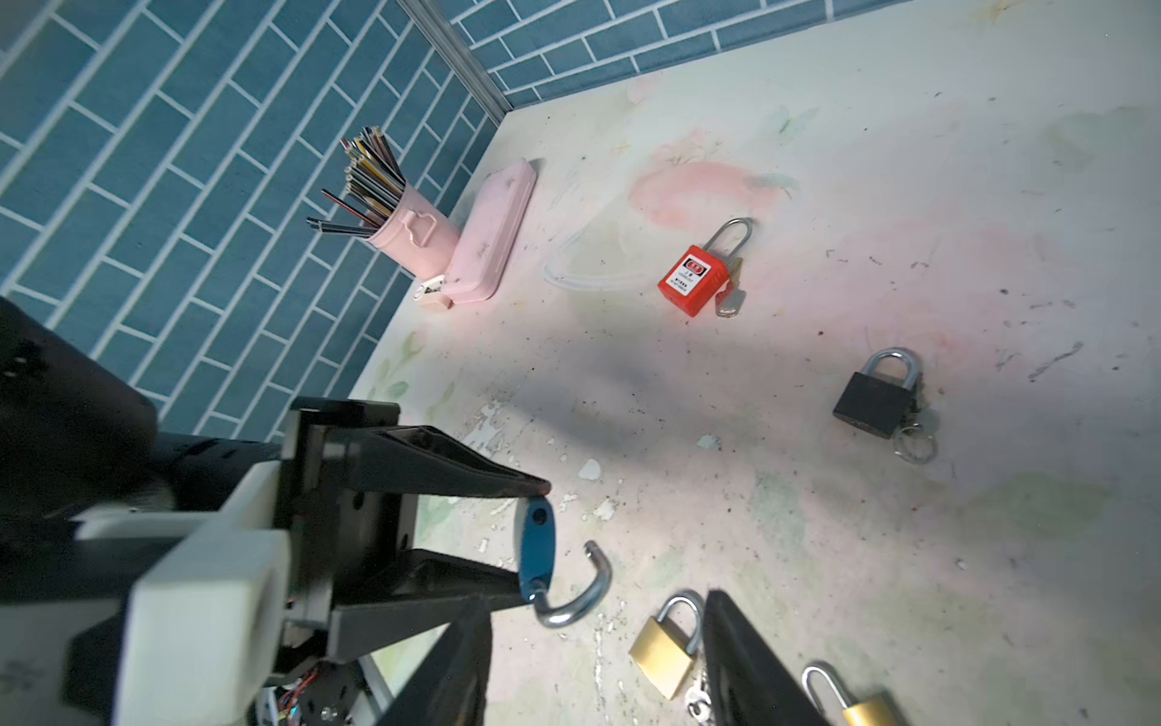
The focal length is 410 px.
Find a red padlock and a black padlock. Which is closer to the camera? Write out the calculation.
Red padlock: at (699, 273), depth ≈ 33.7 cm
Black padlock: at (877, 404), depth ≈ 24.3 cm
Comparison: 24.3 < 33.7
Answer: black padlock
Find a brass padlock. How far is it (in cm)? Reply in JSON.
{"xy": [663, 659], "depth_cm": 25.4}
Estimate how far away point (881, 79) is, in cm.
33.8
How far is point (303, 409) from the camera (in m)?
0.16
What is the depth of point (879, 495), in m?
0.23
